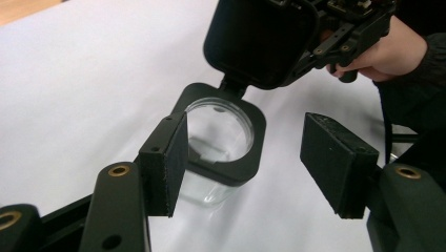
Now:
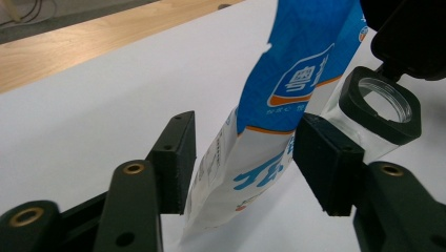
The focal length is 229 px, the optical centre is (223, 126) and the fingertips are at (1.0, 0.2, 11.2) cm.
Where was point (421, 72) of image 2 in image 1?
[266, 83]
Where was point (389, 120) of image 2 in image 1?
[217, 161]
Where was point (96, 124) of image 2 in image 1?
out of view
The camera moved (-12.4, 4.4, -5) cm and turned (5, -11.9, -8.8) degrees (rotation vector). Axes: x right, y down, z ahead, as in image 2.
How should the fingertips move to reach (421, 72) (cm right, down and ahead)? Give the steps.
Match in image 1: (266, 83)
Lens distortion: small
Corrected for the turn = (266, 83) rotated by (-5, 11.9, 8.8) degrees = (322, 112)
Parallax in x = 322 - 421 = -99 px
Pixels from centre = 322 - 223 = 99 px
Depth = (focal length * move right - pixels from centre * move ahead) / parallax = (229 * (-12.4) - 99 * (-5)) / (-99) = (-2839.6 - (-495)) / (-99) = -2344.6 / (-99) = 23.7 cm
Right of the camera: about 20.7 cm
Down from the camera: about -5.6 cm
From the fingertips = (right, down, depth) - fingertips = (20.7, -5.6, 23.7) - (1.0, 0.2, 11.2) = (19.7, -5.8, 12.5) cm
Would closing now pinch that exact spot? no
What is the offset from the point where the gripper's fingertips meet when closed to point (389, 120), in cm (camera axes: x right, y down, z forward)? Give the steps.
Match in image 1: (217, 161)
Lens distortion: small
Corrected for the turn = (217, 161) rotated by (-5, 11.9, 8.8) degrees = (258, 185)
Parallax in x = 258 - 389 = -131 px
Pixels from centre = 258 - 223 = 35 px
Depth = (focal length * move right - pixels from centre * move ahead) / parallax = (229 * (-12.4) - 35 * (-5)) / (-131) = (-2839.6 - (-175)) / (-131) = -2664.6 / (-131) = 20.3 cm
Right of the camera: about 14.9 cm
Down from the camera: about -0.5 cm
From the fingertips = (right, down, depth) - fingertips = (14.9, -0.5, 20.3) - (1.0, 0.2, 11.2) = (13.9, -0.7, 9.1) cm
Would closing now pinch that exact spot? no
